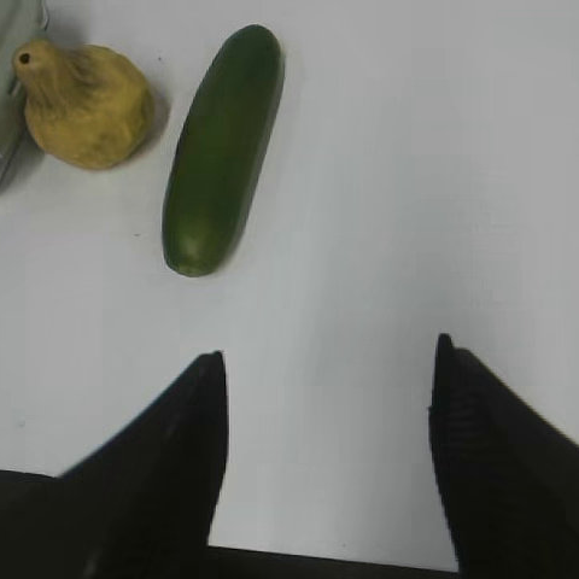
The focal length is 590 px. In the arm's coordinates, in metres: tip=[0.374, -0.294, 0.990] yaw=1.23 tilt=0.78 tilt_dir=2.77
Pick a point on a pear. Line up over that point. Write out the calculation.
Pear: at (88, 99)
Spot straight below the gripper: (313, 451)
Offset right in the image ≈ -0.128 m
Offset up in the image ≈ 0.189 m
Image right, in the arm's axes = (cos(yaw), sin(yaw)) = (cos(1.23), sin(1.23)) = (0.334, 0.942)
Image up, in the arm's axes = (-sin(yaw), cos(yaw)) = (-0.942, 0.334)
Move = offset right × image right + offset up × image up = -0.128 × (0.334, 0.942) + 0.189 × (-0.942, 0.334) = (-0.221, -0.057) m
New position = tip + move = (0.374, -0.294) + (-0.221, -0.057) = (0.153, -0.351) m
Length of the move = √((-0.221)² + (-0.057)²) = 0.228 m
Already lined up (within 0.02 m)? 0.228 ≥ 0.02, so no
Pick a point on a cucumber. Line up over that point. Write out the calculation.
Cucumber: at (228, 126)
Spot straight below the gripper: (313, 451)
Offset right in the image ≈ -0.052 m
Offset up in the image ≈ 0.188 m
Image right, in the arm's axes = (cos(yaw), sin(yaw)) = (cos(1.23), sin(1.23)) = (0.334, 0.942)
Image up, in the arm's axes = (-sin(yaw), cos(yaw)) = (-0.942, 0.334)
Move = offset right × image right + offset up × image up = -0.052 × (0.334, 0.942) + 0.188 × (-0.942, 0.334) = (-0.194, 0.014) m
New position = tip + move = (0.374, -0.294) + (-0.194, 0.014) = (0.180, -0.280) m
Length of the move = √((-0.194)² + 0.014²) = 0.195 m
Already lined up (within 0.02 m)? 0.195 ≥ 0.02, so no
